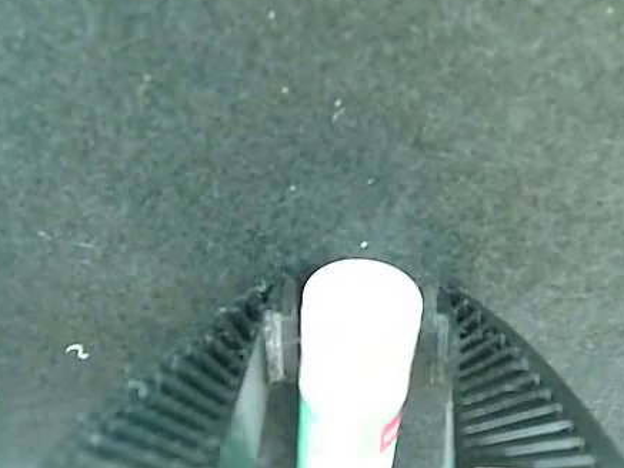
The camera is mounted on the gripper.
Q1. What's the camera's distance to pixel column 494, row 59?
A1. around 4.2 in

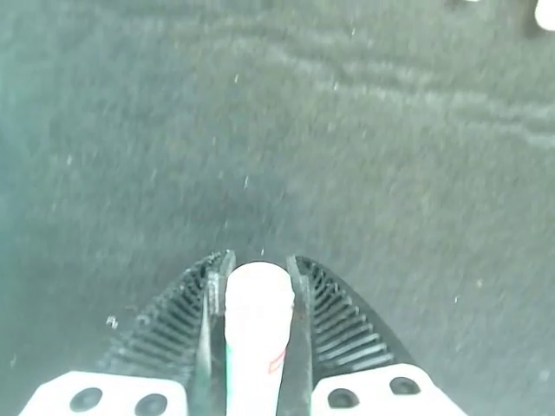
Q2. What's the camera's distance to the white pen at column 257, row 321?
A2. around 4.4 in

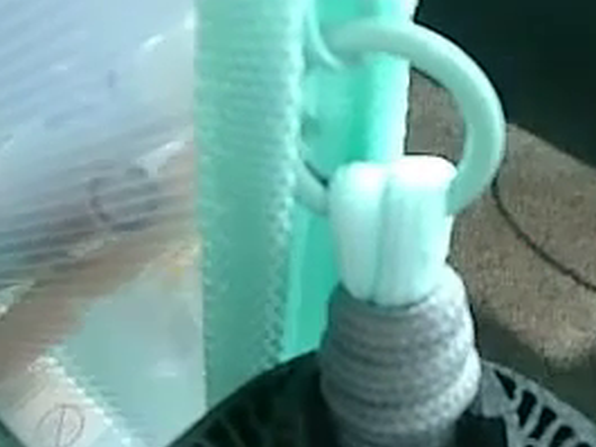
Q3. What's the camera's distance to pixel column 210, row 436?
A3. around 4.4 in

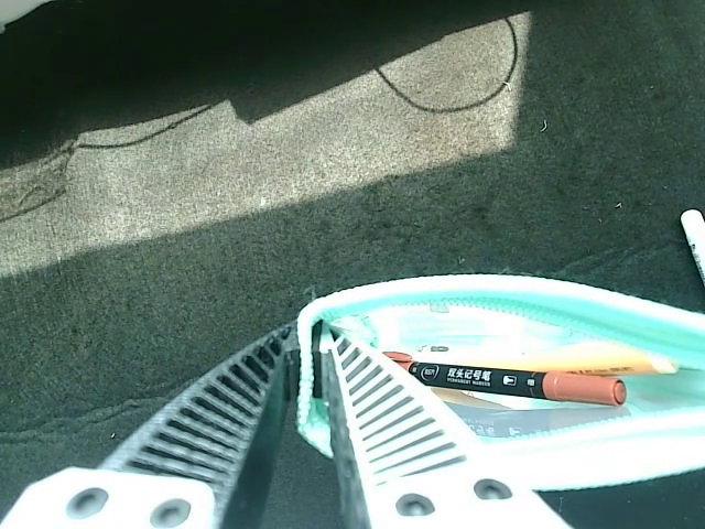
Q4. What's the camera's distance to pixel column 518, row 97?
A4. around 10.3 in

